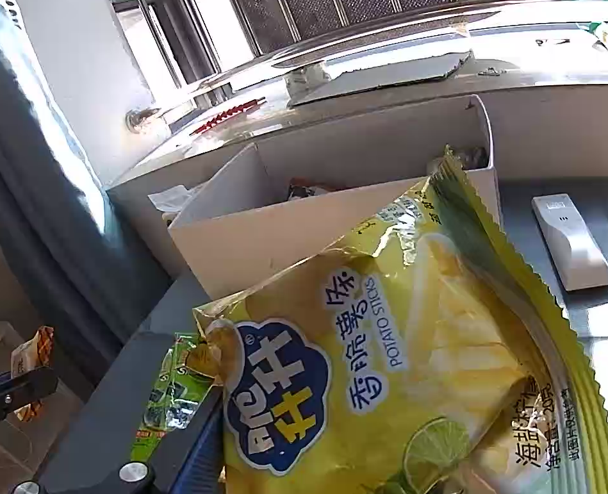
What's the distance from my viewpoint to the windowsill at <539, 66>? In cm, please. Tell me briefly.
Around 43.0 cm.
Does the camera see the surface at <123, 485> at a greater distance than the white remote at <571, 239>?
No.
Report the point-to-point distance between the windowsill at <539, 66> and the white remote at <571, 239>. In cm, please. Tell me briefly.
They're about 30.4 cm apart.
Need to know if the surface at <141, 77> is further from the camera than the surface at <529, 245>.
Yes.
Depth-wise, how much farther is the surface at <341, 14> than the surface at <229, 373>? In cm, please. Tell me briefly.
70.8 cm more distance.
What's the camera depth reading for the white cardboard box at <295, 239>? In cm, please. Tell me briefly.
About 31.4 cm.
